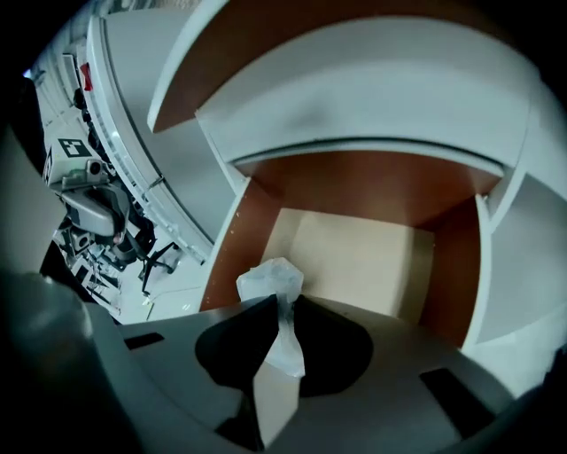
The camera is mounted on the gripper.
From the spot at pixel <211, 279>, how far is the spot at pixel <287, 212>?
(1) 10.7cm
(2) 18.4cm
(2)
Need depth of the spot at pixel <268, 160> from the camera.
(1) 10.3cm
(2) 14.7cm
(2)
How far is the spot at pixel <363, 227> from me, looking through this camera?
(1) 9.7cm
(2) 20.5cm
(2)
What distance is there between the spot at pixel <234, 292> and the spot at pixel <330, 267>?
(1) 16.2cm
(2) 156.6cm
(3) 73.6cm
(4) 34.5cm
(1)
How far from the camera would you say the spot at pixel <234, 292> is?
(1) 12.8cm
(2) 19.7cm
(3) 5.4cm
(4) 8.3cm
(2)
